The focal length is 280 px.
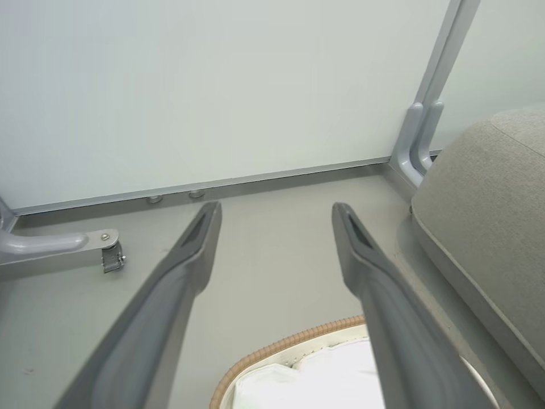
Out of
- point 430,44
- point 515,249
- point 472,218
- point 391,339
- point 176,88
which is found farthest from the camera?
point 430,44

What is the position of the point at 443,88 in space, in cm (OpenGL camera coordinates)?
(44.7, 30.2, -72.6)

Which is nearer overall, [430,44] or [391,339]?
[391,339]

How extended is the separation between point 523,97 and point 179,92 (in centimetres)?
98.1

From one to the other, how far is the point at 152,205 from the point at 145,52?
15.88 inches

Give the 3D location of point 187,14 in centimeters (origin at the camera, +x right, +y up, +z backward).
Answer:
(-14.5, 32.3, -47.1)

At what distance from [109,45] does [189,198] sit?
1.364 ft

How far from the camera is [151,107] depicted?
1.825 ft

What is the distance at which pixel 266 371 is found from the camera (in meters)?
0.356

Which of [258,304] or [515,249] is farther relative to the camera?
[258,304]

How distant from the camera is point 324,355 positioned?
1.279 feet

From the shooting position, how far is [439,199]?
0.517 meters

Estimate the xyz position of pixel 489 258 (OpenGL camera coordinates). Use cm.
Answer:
(34.5, -8.5, -43.0)

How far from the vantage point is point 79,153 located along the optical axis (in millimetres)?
576

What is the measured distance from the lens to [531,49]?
2.320ft

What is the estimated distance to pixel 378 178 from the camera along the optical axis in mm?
890

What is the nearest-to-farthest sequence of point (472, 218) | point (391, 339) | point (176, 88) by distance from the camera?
point (391, 339)
point (472, 218)
point (176, 88)

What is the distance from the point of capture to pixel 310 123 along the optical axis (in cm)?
68.0

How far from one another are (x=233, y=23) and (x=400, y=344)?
57.0 centimetres

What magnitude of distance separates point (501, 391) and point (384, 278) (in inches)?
23.15

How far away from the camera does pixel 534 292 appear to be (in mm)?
370

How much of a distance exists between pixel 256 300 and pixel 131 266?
0.300 meters
